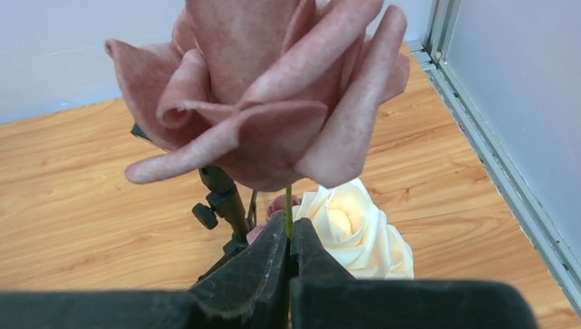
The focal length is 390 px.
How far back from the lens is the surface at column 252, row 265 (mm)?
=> about 93 mm
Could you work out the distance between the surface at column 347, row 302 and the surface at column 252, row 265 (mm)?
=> about 63 mm
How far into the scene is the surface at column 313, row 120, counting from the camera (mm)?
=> about 99 mm
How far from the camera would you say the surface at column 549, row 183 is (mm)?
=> about 455 mm
